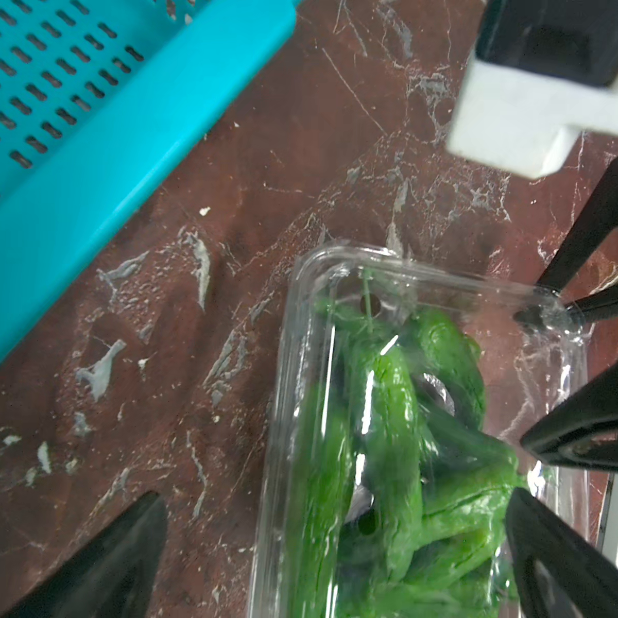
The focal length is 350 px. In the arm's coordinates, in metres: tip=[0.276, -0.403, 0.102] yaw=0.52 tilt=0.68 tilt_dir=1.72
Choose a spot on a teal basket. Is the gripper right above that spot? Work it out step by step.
Teal basket: pixel (24, 114)
Spot straight below the gripper: (287, 441)
Error right in the image ≈ -0.124 m
Error up in the image ≈ 0.142 m
Image right, in the arm's axes = (cos(yaw), sin(yaw)) = (cos(0.52), sin(0.52)) = (0.868, 0.497)
Image up, in the arm's axes = (-sin(yaw), cos(yaw)) = (-0.497, 0.868)
Move = error right · image right + error up · image up = -0.124 · (0.868, 0.497) + 0.142 · (-0.497, 0.868) = (-0.178, 0.062) m
Goal = tip + move = (0.276, -0.403) + (-0.178, 0.062) = (0.098, -0.341) m
Distance to move = √((-0.178)² + 0.062²) = 0.188 m
Lined up (within 0.02 m)? 0.188 ≥ 0.02, so no
